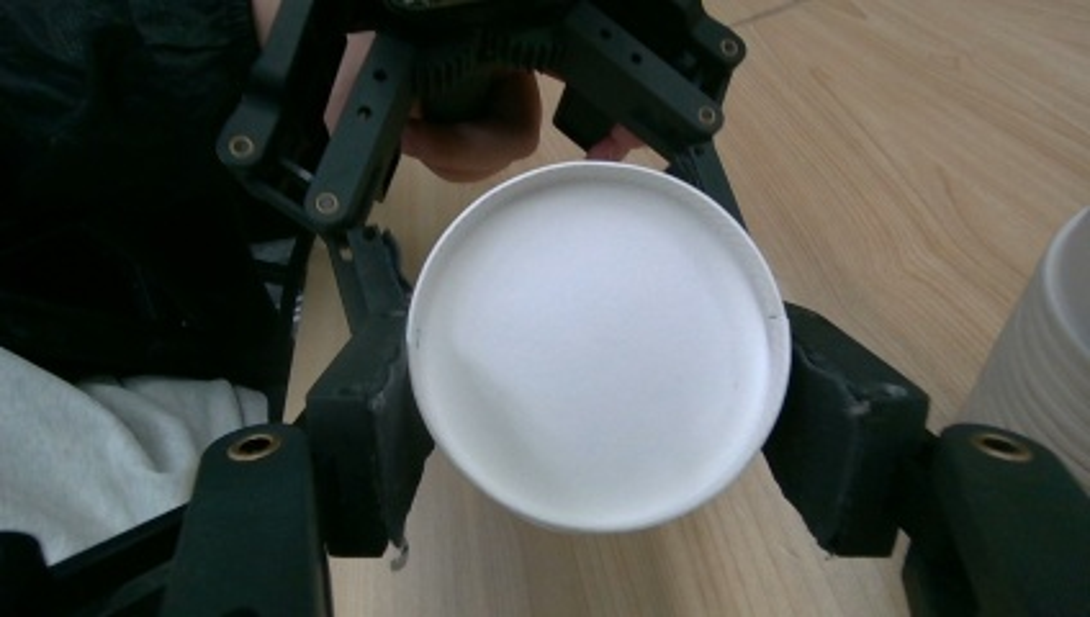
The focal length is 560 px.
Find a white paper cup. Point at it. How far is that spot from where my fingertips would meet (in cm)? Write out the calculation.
Where the fingertips would meet: at (588, 340), depth ≈ 11.2 cm
White paper cup: at (600, 338), depth ≈ 8.1 cm
Forward = object depth - fingertip depth = 8.1 - 11.2 = -3.1 cm
Right of the fingertips ≈ -0.1 cm
Down from the fingertips ≈ -0.2 cm
Total distance = sqrt(forward^2 + right^2 + down^2) = sqrt((-3.1)^2 + (-0.1)^2 + (-0.2)^2) = 3.1 cm
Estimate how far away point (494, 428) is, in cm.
7.9
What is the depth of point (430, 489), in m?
0.239
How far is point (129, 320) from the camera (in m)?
0.353
